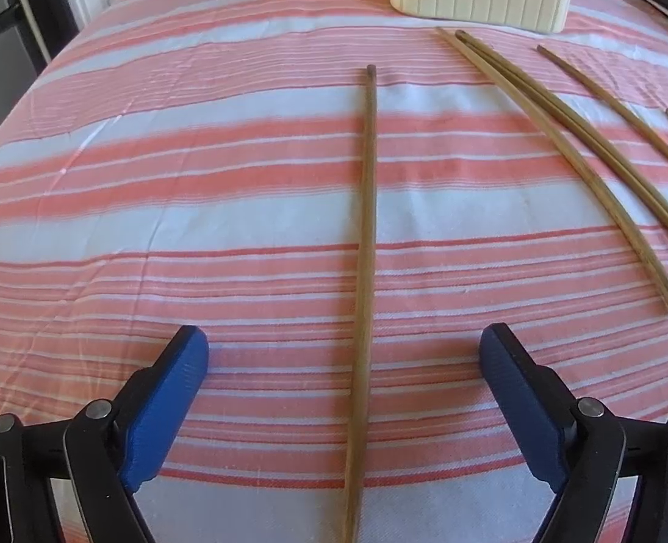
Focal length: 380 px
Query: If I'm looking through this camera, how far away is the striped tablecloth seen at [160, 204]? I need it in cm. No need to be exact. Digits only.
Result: 15
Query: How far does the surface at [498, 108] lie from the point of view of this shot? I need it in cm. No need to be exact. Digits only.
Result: 18
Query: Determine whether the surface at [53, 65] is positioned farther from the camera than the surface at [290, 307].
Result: yes
